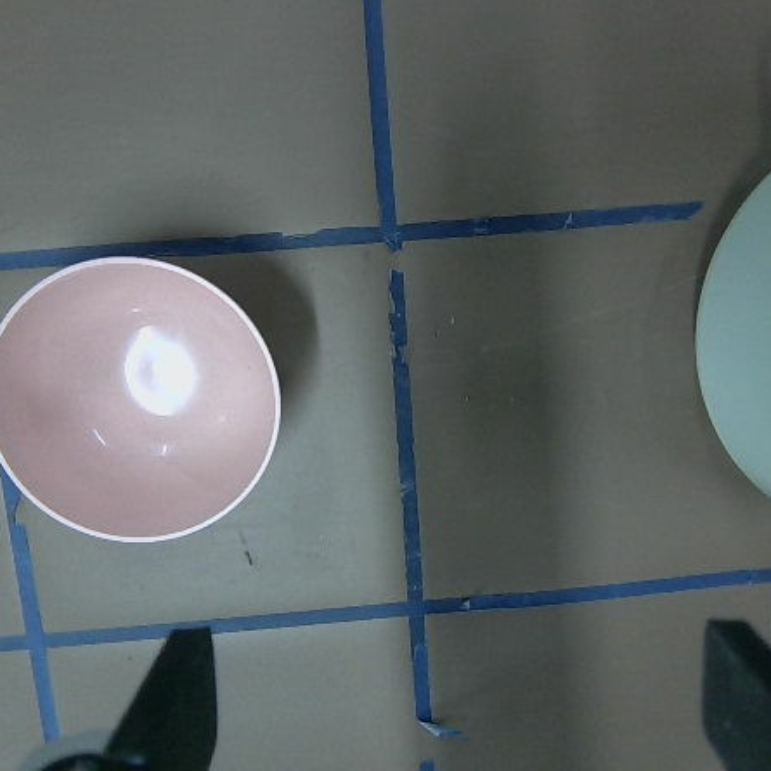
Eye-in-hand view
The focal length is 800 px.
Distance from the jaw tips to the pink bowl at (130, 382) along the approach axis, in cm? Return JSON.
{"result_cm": 30.5}
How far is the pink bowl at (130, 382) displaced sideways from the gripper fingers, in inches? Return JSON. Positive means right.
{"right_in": -6.4}
